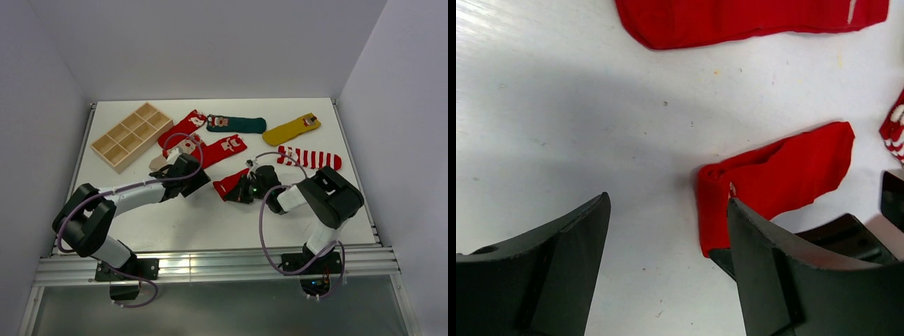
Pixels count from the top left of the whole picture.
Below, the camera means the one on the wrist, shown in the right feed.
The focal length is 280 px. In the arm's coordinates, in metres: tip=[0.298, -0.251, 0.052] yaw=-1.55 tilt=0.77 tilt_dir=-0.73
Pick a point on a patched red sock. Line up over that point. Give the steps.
Patched red sock: at (750, 21)
Spot straight below the gripper: (635, 177)
Gap right in the picture ≈ 0.072 m
Gap up in the picture ≈ 0.097 m
Picture right, in the arm's axes = (cos(yaw), sin(yaw)) = (cos(-1.55), sin(-1.55)) = (0.021, -1.000)
Picture up, in the arm's axes = (-sin(yaw), cos(yaw)) = (1.000, 0.021)
Move = gap right × picture right + gap up × picture up = 0.072 × (0.021, -1.000) + 0.097 × (1.000, 0.021) = (0.099, -0.070) m
New position = tip + move = (0.298, -0.251) + (0.099, -0.070) = (0.397, -0.321) m
Length of the move = √(0.099² + (-0.070)²) = 0.121 m
Lined up to begin with (within 0.02 m)? 0.121 ≥ 0.02, so no
